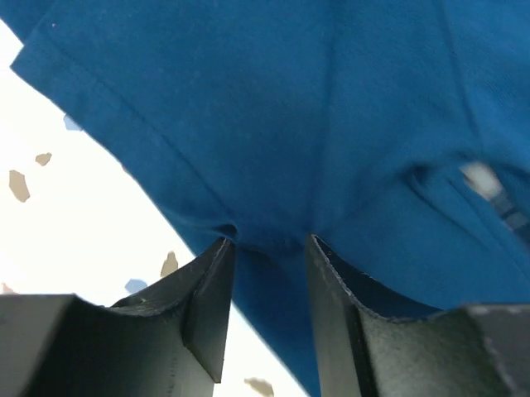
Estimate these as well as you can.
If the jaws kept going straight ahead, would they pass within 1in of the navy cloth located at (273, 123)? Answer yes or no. no
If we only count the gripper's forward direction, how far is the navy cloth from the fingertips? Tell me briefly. 1.6in.
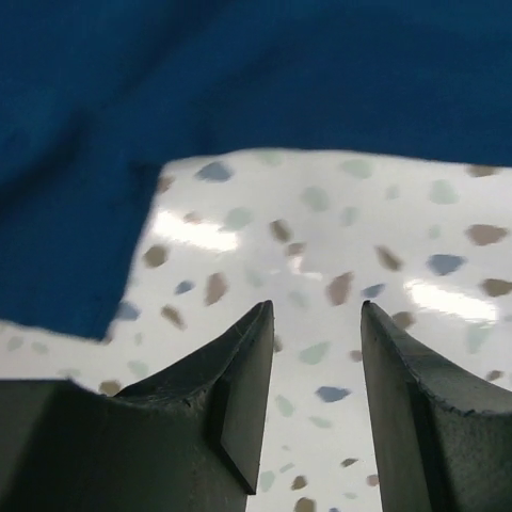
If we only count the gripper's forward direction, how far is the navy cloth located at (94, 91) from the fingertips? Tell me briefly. 4.6in.
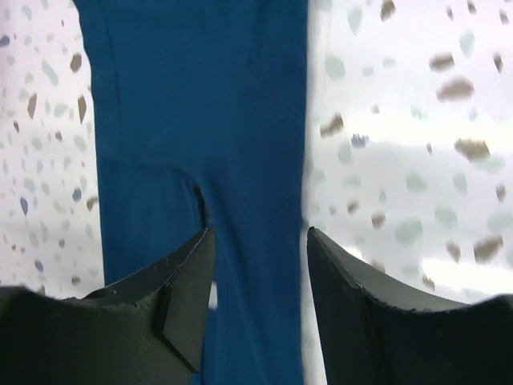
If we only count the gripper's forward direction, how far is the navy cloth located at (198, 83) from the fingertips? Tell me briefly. 6.3in.
